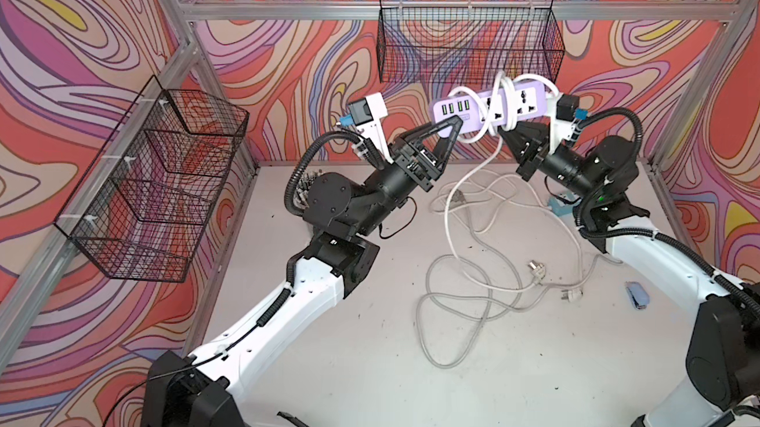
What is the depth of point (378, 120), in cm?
54.6
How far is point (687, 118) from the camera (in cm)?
111.8
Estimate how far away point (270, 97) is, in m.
1.095
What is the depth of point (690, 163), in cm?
111.8
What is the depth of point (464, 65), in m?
1.040
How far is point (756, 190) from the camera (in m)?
0.879
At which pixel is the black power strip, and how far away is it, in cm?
(484, 265), 101.2 cm
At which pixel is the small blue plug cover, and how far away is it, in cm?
(637, 295), 93.4 cm
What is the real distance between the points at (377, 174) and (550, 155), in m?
0.286
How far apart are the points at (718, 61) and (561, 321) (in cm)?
71.3
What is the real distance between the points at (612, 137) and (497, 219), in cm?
48.4
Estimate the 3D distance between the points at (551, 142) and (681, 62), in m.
0.609
